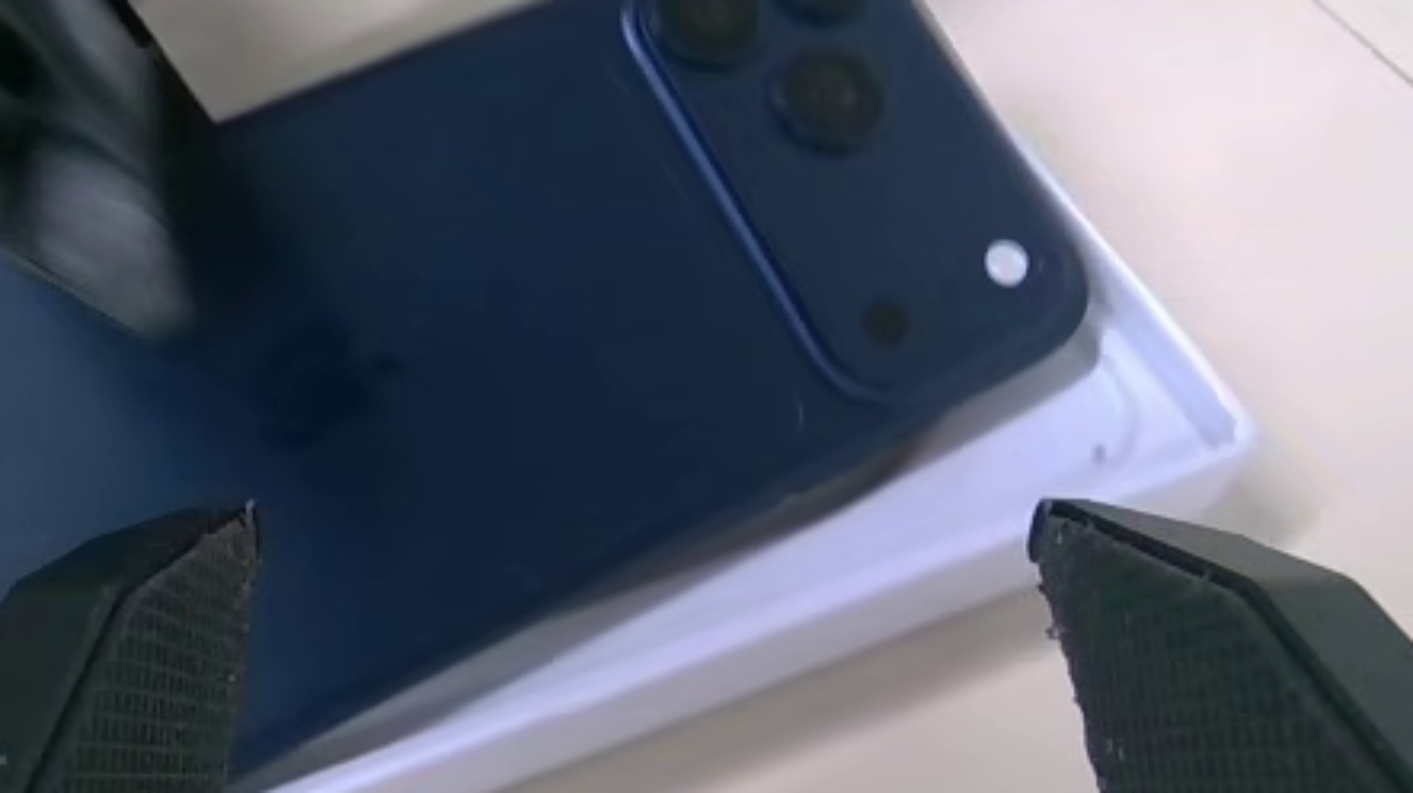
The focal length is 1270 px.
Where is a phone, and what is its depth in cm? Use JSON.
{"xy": [612, 273], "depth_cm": 16.4}
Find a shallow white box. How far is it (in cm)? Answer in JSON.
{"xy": [1123, 417], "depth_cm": 17.4}
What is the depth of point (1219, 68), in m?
0.219
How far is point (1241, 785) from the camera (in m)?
0.073
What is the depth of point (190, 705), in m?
0.084
